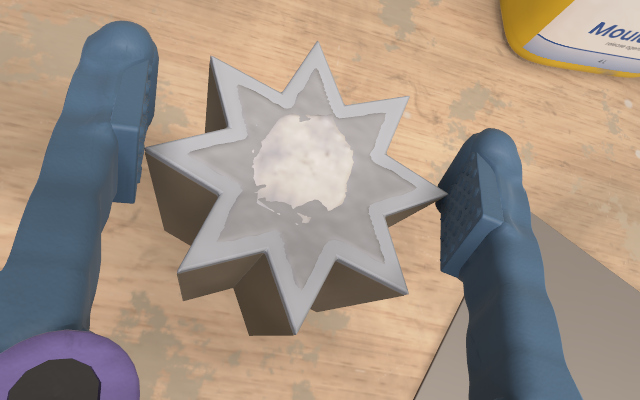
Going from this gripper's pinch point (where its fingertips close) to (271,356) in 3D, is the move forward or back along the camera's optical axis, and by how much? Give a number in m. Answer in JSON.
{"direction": "forward", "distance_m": 0.162}

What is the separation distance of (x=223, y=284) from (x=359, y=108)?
0.09 meters

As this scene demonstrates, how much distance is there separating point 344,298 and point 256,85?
7.9 cm

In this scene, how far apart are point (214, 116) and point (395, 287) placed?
7.5 cm

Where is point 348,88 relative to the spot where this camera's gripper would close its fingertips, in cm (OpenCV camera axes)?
(2.5, -6.7, 23.6)

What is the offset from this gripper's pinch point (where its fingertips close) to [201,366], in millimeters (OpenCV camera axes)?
(-71, 124, 150)

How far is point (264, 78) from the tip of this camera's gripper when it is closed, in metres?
0.23

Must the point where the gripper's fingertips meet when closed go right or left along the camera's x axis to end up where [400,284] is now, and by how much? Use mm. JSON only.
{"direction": "right", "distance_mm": 24}

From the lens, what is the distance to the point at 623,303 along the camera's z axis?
37.4cm

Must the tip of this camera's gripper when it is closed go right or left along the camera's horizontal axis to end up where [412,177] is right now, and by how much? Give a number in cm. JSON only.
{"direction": "right", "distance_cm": 2.9}

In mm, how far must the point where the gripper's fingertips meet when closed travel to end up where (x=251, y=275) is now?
54

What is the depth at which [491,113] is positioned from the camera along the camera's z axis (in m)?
0.40

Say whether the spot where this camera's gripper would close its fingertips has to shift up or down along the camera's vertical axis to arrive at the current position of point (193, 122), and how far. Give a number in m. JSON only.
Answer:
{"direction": "up", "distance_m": 0.033}

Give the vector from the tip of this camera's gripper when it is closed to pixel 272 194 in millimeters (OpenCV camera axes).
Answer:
(-10, 21, -13)

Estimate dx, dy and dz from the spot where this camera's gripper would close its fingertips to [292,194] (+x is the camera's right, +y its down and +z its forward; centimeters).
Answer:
(-0.5, 2.1, -1.2)

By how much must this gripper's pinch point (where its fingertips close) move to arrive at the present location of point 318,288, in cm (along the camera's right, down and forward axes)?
(0.2, 4.5, -1.6)

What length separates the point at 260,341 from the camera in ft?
0.97

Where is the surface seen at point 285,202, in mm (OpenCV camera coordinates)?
(-9, 1, 121)

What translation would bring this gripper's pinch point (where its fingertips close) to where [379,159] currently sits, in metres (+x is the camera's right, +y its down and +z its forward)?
(0.019, 0.011, -0.001)

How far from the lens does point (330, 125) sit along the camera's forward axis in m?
0.13
